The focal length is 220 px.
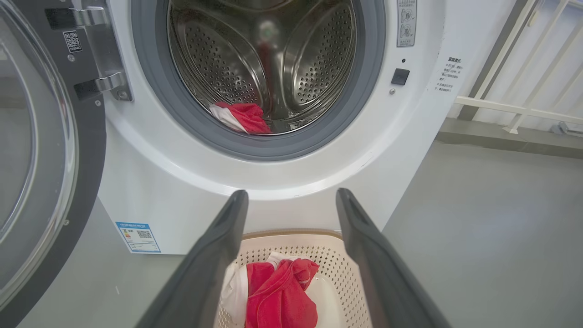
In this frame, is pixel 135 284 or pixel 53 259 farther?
pixel 135 284

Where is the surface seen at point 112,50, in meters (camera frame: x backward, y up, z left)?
(-0.263, 0.133, 0.218)

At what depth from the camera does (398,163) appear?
382mm

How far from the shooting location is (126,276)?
47.1 centimetres

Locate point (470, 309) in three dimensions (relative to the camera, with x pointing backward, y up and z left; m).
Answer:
(-0.487, -0.342, -0.411)

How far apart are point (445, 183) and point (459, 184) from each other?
64mm

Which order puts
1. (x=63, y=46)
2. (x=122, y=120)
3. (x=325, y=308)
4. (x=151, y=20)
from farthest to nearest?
(x=325, y=308)
(x=122, y=120)
(x=151, y=20)
(x=63, y=46)

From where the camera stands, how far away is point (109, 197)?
0.39m

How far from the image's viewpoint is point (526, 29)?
99.1 cm

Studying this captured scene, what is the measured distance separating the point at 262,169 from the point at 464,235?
685mm

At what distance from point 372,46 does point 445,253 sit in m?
0.62

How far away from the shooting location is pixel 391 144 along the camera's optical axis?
1.179ft

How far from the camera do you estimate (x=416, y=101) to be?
1.060 feet

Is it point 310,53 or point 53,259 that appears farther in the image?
point 310,53

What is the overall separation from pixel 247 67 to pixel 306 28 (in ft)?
0.54

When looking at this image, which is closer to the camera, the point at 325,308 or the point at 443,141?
the point at 325,308

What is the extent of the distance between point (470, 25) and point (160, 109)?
0.43m

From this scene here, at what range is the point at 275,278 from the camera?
368 mm

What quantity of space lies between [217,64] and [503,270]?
920 millimetres

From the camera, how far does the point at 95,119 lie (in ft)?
0.84

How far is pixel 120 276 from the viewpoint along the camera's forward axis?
18.50 inches

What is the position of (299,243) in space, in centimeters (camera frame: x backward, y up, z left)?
(-47.8, -18.0, -2.0)

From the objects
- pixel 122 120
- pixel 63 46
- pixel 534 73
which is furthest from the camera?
pixel 534 73
